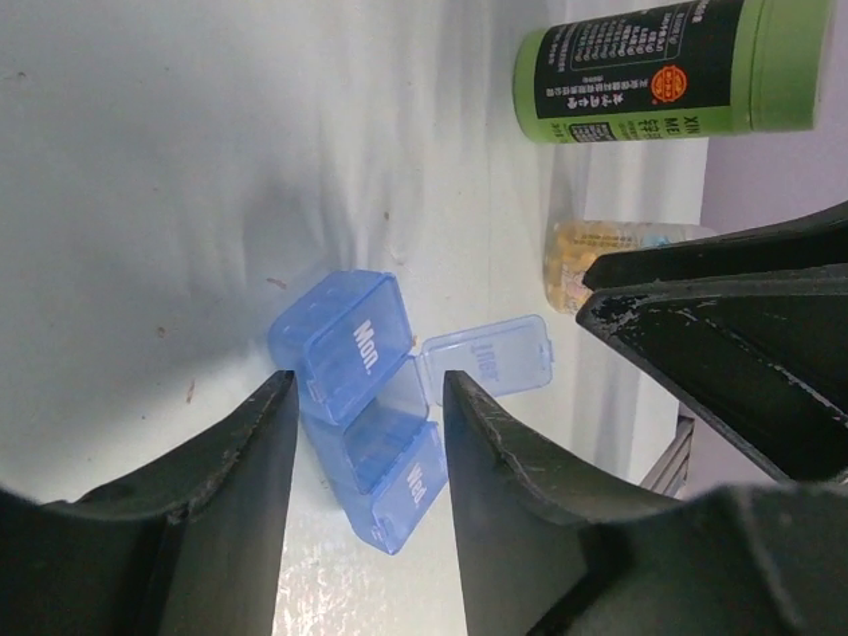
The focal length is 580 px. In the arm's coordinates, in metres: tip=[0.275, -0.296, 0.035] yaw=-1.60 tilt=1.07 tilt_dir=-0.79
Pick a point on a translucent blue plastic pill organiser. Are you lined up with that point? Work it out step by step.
Translucent blue plastic pill organiser: pixel (371, 387)
Where the gripper would land if lowered straight down: (353, 384)
Error right in the image ≈ 0.006 m
Error up in the image ≈ -0.002 m
Image right, in the arm's axes = (cos(yaw), sin(yaw)) = (cos(-1.60), sin(-1.60)) = (-0.029, -1.000)
Image up, in the arm's axes = (-sin(yaw), cos(yaw)) = (1.000, -0.029)
Move = error right × image right + error up × image up = 0.006 × (-0.029, -1.000) + (-0.002) × (1.000, -0.029) = (-0.002, -0.006) m
Target = tip + move = (0.275, -0.296) + (-0.002, -0.006) = (0.273, -0.302) m
Distance to move = √((-0.002)² + (-0.006)²) = 0.006 m
Lined up (within 0.02 m)? 0.006 < 0.02, so yes
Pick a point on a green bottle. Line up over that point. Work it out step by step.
Green bottle: pixel (698, 69)
Where the gripper would land if lowered straight down: (353, 384)
Error right in the image ≈ 0.126 m
Error up in the image ≈ 0.094 m
Image right, in the arm's axes = (cos(yaw), sin(yaw)) = (cos(-1.60), sin(-1.60)) = (-0.029, -1.000)
Image up, in the arm's axes = (-sin(yaw), cos(yaw)) = (1.000, -0.029)
Move = error right × image right + error up × image up = 0.126 × (-0.029, -1.000) + 0.094 × (1.000, -0.029) = (0.090, -0.129) m
Target = tip + move = (0.275, -0.296) + (0.090, -0.129) = (0.365, -0.425) m
Distance to move = √(0.090² + (-0.129)²) = 0.157 m
Lined up before moving (within 0.02 m)? 0.157 ≥ 0.02, so no
